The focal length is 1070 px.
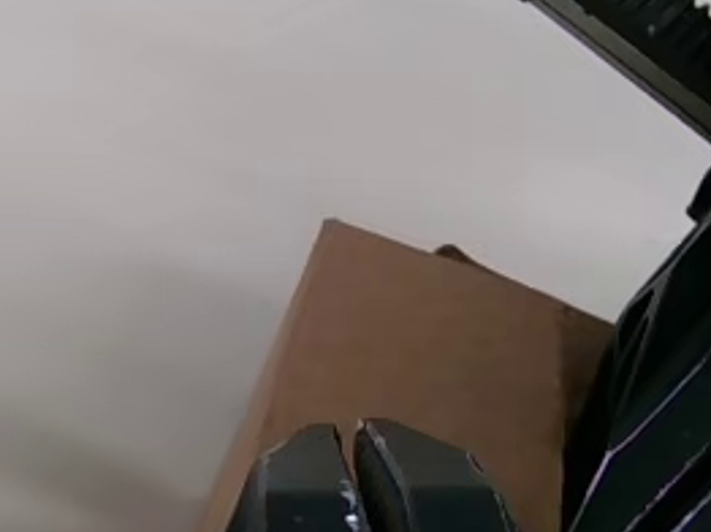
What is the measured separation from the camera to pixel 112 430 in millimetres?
180

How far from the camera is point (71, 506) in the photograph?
0.164m

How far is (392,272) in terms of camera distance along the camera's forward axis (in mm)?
146

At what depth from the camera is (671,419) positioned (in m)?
0.111

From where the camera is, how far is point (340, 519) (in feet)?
0.234

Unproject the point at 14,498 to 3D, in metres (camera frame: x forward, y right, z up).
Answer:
(0.162, -0.053, -0.036)

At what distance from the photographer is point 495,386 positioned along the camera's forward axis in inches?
5.03

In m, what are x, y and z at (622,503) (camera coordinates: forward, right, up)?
(0.109, 0.027, -0.024)

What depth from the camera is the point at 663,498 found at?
0.109 meters

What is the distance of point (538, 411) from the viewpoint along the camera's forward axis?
4.93 inches

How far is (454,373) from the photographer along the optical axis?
12.9 centimetres
